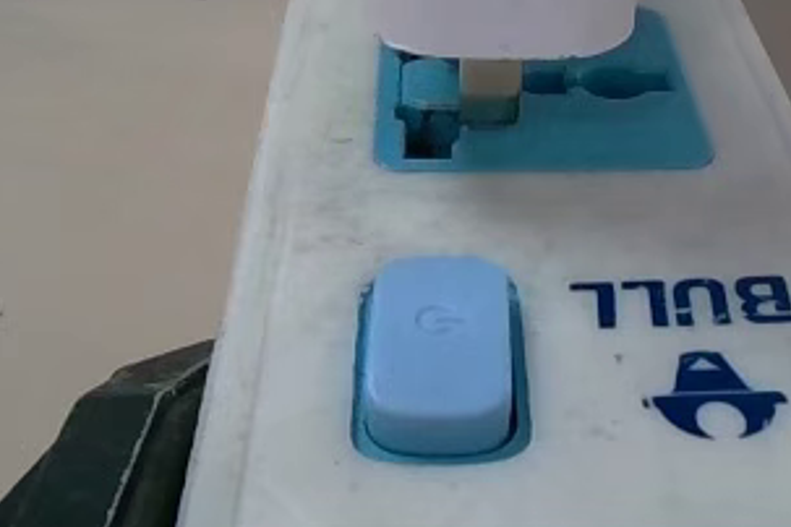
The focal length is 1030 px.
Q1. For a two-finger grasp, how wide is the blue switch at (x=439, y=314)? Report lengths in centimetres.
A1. 1 centimetre.

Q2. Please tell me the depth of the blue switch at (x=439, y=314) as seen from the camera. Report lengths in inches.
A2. 3 inches.

